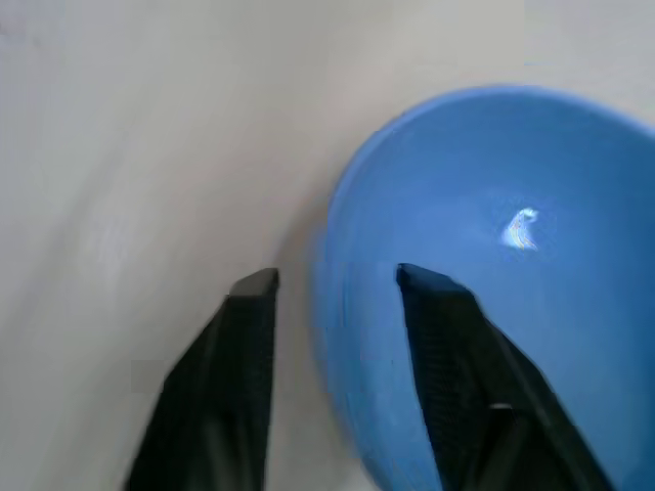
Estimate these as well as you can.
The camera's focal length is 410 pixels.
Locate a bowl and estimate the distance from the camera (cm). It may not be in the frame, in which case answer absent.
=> [533, 256], 15 cm
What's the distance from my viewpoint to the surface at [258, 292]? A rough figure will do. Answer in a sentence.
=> It's roughly 8 cm from the lens.
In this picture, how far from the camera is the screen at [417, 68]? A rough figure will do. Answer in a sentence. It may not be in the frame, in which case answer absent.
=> absent
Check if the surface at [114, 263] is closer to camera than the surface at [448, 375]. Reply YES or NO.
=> NO
